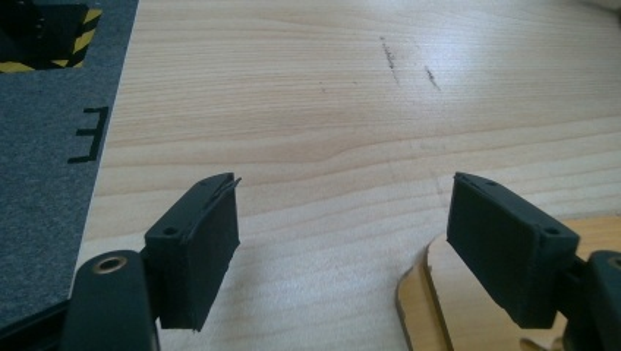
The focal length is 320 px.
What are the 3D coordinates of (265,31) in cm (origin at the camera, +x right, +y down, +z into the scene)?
(-2.7, -8.8, 19.4)

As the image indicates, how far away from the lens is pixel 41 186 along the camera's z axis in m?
0.819

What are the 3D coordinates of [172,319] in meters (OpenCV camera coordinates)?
(-0.029, 0.031, 0.067)

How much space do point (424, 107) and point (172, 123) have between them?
0.420ft

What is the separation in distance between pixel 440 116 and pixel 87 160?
977mm

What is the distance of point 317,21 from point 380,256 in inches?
6.08

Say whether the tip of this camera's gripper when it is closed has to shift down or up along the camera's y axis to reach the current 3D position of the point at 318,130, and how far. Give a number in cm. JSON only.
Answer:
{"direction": "up", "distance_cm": 2.8}

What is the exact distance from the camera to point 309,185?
13.8cm

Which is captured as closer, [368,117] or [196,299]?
[196,299]

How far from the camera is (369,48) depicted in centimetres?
19.0

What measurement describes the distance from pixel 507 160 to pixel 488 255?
91 millimetres

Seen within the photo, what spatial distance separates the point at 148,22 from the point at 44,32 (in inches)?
52.24

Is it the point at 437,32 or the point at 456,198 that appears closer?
the point at 456,198

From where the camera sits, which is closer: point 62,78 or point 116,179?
point 116,179

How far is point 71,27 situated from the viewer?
45.42 inches

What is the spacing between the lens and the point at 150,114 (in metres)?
0.154

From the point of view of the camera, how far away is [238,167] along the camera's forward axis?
0.141 m

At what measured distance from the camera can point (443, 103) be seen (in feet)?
0.557

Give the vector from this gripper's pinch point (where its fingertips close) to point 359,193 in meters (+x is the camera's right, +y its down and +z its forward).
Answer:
(0.011, 0.002, 0.025)

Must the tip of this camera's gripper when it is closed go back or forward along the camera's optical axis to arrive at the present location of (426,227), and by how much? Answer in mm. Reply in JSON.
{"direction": "forward", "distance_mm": 18}

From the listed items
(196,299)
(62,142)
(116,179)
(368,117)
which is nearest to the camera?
(196,299)

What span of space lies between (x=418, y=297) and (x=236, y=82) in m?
0.134

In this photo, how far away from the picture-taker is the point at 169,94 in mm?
162

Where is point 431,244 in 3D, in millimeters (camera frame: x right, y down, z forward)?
(47, 27, 121)

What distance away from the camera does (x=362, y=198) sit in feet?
0.446

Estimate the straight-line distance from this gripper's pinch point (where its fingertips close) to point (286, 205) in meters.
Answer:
0.029

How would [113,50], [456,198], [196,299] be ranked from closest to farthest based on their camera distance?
[196,299] < [456,198] < [113,50]
